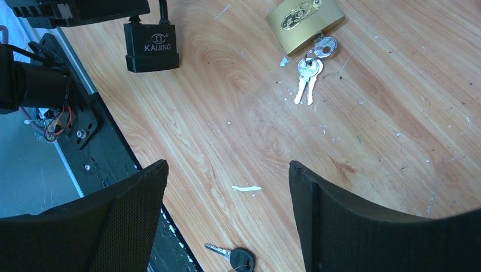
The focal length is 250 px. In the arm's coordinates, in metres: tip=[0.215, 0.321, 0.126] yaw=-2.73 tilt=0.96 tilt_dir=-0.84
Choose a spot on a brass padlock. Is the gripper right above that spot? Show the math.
Brass padlock: pixel (301, 18)
Going straight down, the gripper lands at: (277, 156)
Offset right in the picture ≈ 0.030 m
Offset up in the picture ≈ 0.126 m
Picture right, in the arm's axes = (cos(yaw), sin(yaw)) = (cos(-2.73), sin(-2.73)) = (-0.916, -0.400)
Picture up, in the arm's axes = (-sin(yaw), cos(yaw)) = (0.400, -0.916)
Move = offset right · picture right + offset up · picture up = 0.030 · (-0.916, -0.400) + 0.126 · (0.400, -0.916) = (0.023, -0.127) m
Target = tip + move = (0.215, 0.321) + (0.023, -0.127) = (0.238, 0.194) m
Distance to move = √(0.023² + (-0.127)²) = 0.129 m
Lined up (within 0.02 m)? 0.129 ≥ 0.02, so no
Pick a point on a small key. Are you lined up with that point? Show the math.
Small key: pixel (241, 258)
Going straight down, the gripper lands at: (277, 156)
Offset right in the picture ≈ -0.040 m
Offset up in the picture ≈ -0.110 m
Picture right, in the arm's axes = (cos(yaw), sin(yaw)) = (cos(-2.73), sin(-2.73)) = (-0.916, -0.400)
Picture up, in the arm's axes = (-sin(yaw), cos(yaw)) = (0.400, -0.916)
Move = offset right · picture right + offset up · picture up = -0.040 · (-0.916, -0.400) + (-0.110) · (0.400, -0.916) = (-0.007, 0.117) m
Target = tip + move = (0.215, 0.321) + (-0.007, 0.117) = (0.208, 0.438) m
Distance to move = √((-0.007)² + 0.117²) = 0.117 m
Lined up (within 0.02 m)? 0.117 ≥ 0.02, so no
